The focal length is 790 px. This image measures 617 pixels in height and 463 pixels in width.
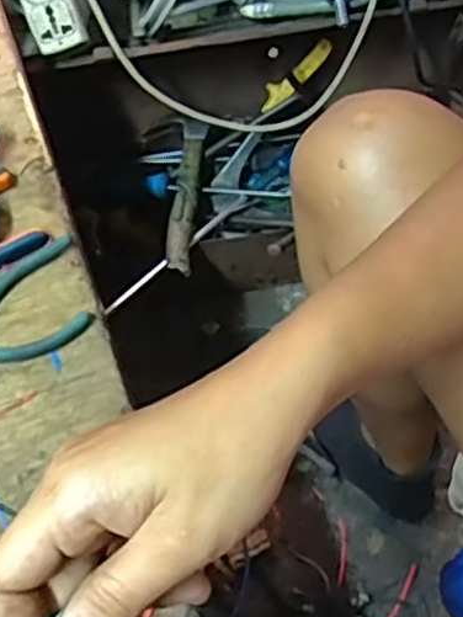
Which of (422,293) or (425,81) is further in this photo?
(425,81)

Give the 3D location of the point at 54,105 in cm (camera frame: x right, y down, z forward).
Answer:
(-18.7, -21.6, 83.2)

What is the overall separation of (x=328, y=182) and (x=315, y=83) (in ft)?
1.481

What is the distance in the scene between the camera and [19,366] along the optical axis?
0.540m

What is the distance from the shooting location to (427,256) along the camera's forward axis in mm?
334

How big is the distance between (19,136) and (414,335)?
399mm

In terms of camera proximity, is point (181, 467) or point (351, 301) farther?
point (351, 301)

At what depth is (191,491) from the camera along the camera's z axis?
0.277 meters

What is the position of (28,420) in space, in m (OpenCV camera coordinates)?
(-0.128, 0.070, 0.525)

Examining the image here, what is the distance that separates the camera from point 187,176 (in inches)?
31.86

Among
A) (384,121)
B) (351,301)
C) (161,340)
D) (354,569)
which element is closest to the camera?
(351,301)

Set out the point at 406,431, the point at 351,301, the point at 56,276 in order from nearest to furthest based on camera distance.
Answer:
1. the point at 351,301
2. the point at 56,276
3. the point at 406,431

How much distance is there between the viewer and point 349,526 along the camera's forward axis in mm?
806

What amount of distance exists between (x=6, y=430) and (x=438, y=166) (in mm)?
315

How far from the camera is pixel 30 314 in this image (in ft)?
1.824

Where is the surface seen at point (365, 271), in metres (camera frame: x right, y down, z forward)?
(0.056, -0.016, 0.328)

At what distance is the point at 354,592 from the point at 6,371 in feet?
1.391

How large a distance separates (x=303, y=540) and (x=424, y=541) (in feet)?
0.387

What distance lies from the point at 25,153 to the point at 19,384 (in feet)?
0.599

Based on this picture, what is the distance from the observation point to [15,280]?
559 millimetres

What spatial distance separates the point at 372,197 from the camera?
1.406ft

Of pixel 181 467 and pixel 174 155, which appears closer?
pixel 181 467

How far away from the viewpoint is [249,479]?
0.283m
